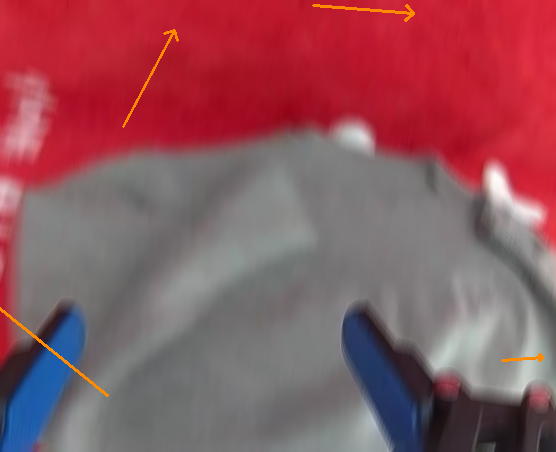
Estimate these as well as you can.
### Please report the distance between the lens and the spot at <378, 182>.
0.252 m or so.

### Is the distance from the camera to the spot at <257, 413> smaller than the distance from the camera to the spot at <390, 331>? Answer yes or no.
Yes

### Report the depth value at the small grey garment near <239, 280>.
The depth is 0.200 m.

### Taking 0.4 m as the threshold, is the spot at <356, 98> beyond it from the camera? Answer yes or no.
No

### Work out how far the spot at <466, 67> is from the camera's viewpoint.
Depth: 0.226 m.

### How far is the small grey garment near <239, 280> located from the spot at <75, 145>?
They're about 0.155 m apart.

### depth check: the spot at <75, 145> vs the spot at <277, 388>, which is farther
My answer is the spot at <75, 145>.

